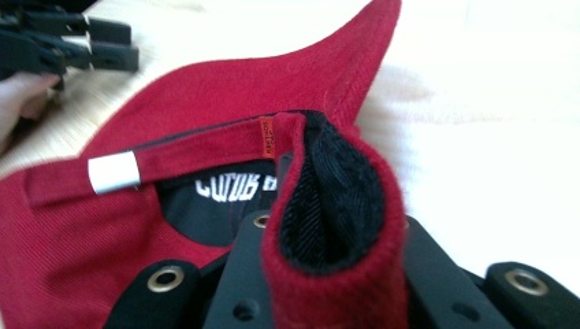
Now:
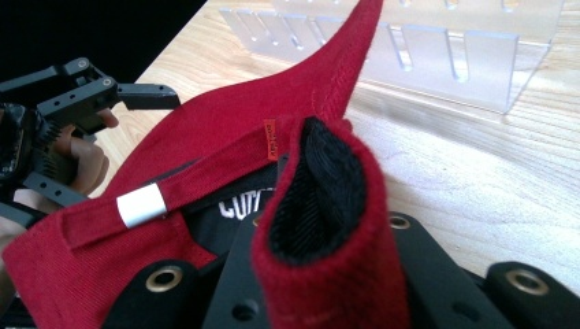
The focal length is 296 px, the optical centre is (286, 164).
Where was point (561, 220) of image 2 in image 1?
[522, 118]
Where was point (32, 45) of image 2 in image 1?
out of view
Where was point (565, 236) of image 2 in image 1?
[527, 132]
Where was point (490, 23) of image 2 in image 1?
out of view
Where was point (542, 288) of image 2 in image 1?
on the gripper
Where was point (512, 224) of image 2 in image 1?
[474, 127]
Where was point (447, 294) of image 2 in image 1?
on the gripper
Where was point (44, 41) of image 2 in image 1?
out of view
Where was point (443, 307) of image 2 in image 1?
on the gripper
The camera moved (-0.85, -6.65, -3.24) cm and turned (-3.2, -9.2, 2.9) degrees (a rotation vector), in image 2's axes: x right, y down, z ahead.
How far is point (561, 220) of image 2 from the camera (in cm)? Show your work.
Same point in image 1: (522, 118)
Lens distortion: small
Corrected for the turn = (522, 118) rotated by (3.2, 9.2, -2.9) degrees = (612, 76)
Parallax in y = 76 - 220 = -144 px
Pixels from centre = 76 - 164 = -88 px
Depth = (focal length * move down - pixels from centre * move ahead) / parallax = (296 * (-6.65) - (-88) * (-3.24)) / (-144) = (-1968.4 - 285.12) / (-144) = -2253.52 / (-144) = 15.6 cm
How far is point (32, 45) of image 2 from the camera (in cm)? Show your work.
Same point in image 1: out of view, so can't triangulate
Depth by eye: about 55.2 cm
